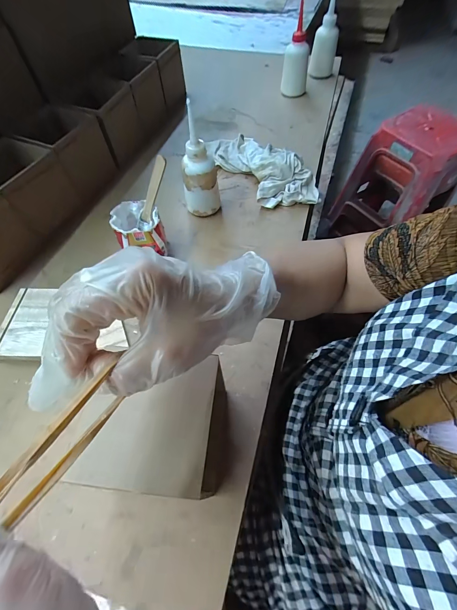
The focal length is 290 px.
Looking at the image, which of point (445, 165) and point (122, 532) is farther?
point (445, 165)

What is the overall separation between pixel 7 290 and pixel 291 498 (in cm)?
50.2

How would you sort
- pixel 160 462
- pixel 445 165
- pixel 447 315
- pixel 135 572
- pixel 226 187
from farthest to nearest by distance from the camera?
pixel 445 165, pixel 226 187, pixel 135 572, pixel 160 462, pixel 447 315

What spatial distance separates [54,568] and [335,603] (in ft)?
1.007

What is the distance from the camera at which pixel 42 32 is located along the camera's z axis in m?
0.462

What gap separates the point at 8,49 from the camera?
0.476 meters

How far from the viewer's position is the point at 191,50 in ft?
3.096

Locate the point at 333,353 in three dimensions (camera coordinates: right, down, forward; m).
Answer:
(0.151, 0.069, 0.414)

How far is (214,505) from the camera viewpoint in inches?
11.56

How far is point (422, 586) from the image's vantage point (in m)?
0.158

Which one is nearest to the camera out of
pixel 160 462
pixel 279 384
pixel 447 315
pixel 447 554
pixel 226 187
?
pixel 447 554

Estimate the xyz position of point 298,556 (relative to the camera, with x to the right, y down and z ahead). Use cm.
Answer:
(7.9, 28.1, 32.0)

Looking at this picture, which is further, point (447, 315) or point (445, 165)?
point (445, 165)

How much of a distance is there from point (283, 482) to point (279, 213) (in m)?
0.420

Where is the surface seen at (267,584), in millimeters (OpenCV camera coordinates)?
(46, 328, 337)

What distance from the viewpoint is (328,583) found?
294 mm

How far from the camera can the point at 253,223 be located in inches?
19.89

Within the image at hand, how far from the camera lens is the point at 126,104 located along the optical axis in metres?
0.559

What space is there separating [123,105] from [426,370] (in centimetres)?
65.2

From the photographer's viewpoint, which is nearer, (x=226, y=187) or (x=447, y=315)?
(x=447, y=315)

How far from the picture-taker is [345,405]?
0.243m

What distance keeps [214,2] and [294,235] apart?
5.634 feet

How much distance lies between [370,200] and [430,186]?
1.628 feet
